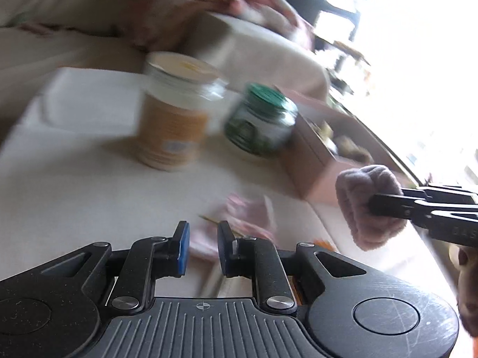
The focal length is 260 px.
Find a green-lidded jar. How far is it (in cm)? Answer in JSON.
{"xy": [261, 121], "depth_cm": 29.9}
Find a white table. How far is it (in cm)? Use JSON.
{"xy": [79, 184], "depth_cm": 21.7}
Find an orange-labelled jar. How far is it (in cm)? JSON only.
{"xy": [173, 114], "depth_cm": 23.2}
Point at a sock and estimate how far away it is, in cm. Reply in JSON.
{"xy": [366, 209], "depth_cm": 18.8}
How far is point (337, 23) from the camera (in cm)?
247.5
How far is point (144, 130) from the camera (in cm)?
25.0
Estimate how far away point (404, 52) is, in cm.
179.4
